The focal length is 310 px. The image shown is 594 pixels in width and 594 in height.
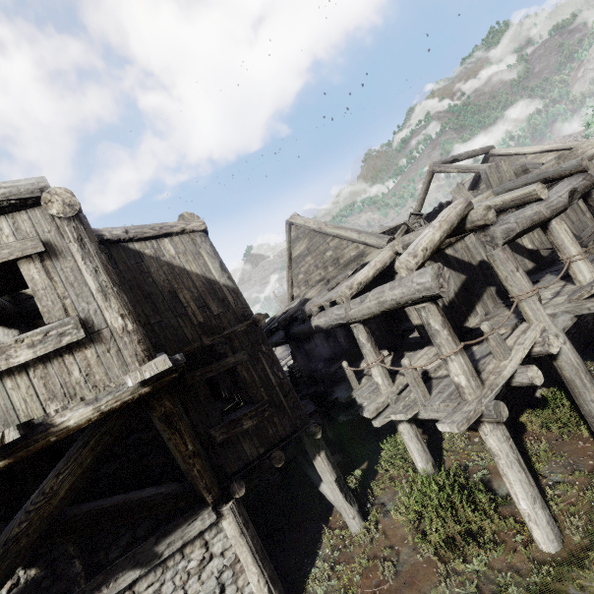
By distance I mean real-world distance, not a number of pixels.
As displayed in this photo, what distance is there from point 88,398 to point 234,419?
334 centimetres

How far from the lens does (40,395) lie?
12.4 feet

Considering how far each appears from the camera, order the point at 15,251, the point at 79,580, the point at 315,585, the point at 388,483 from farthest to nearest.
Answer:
the point at 388,483 > the point at 315,585 > the point at 79,580 > the point at 15,251

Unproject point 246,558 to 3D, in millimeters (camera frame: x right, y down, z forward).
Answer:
(-945, 4916, 6046)

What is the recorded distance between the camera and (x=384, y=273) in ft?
30.5

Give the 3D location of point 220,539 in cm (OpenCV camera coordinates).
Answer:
(-141, 452, 599)

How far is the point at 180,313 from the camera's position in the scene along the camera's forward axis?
22.2 ft

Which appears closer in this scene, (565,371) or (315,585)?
(565,371)

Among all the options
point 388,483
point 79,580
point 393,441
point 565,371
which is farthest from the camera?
point 393,441

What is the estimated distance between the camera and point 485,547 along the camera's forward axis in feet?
18.4

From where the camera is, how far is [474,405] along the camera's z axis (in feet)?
16.7

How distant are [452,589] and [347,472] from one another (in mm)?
4376

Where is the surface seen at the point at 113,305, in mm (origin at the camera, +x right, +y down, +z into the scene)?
(-2427, 108, 4228)

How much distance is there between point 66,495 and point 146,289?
3684mm

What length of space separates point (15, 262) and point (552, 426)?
33.8 ft

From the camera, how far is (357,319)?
7.43 m

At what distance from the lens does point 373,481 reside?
870 cm

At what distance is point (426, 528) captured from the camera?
20.2 ft

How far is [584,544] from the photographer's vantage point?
4.91 metres

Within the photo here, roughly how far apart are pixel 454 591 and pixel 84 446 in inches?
243

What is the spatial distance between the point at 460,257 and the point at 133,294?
28.1ft

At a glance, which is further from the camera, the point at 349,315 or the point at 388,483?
the point at 388,483

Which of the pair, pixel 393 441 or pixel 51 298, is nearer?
pixel 51 298
